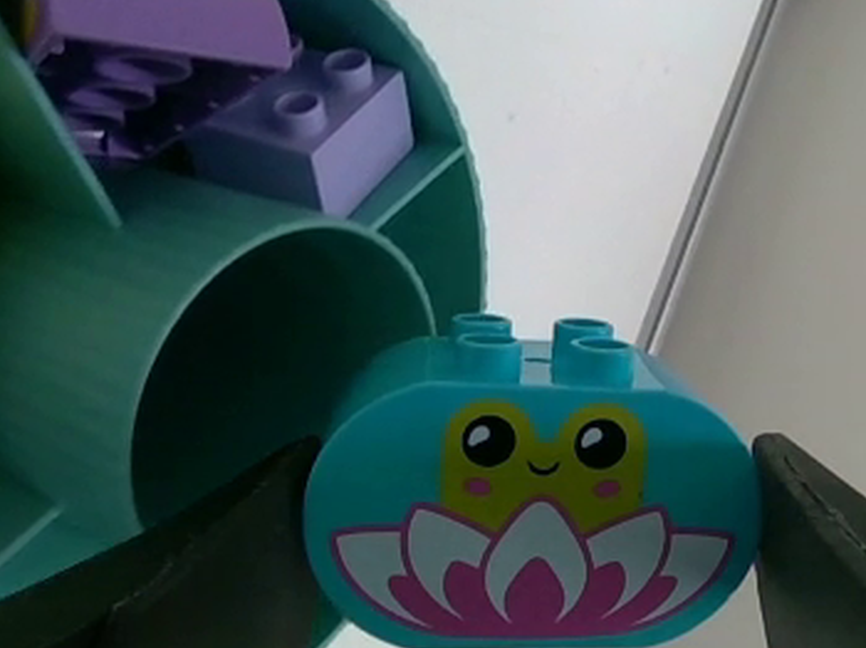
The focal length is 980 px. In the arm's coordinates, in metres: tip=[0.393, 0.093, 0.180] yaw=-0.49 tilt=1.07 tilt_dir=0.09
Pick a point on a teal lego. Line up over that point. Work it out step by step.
Teal lego: pixel (515, 495)
Going straight down, the gripper lands at: (540, 457)
Error right in the image ≈ -0.021 m
Error up in the image ≈ 0.008 m (measured in the arm's xy plane; from this camera angle, the point appears below the landing spot)
Image right, in the arm's axes = (cos(yaw), sin(yaw)) = (cos(-0.49), sin(-0.49)) = (0.882, -0.471)
Image up, in the arm's axes = (-sin(yaw), cos(yaw)) = (0.471, 0.882)
Move = error right * image right + error up * image up = -0.021 * (0.882, -0.471) + 0.008 * (0.471, 0.882) = (-0.015, 0.017) m
Goal = tip + move = (0.393, 0.093) + (-0.015, 0.017) = (0.378, 0.110) m
Length of the move = sqrt((-0.015)^2 + 0.017^2) = 0.023 m
Lined up before the move (within 0.02 m)? 0.023 >= 0.02, so no
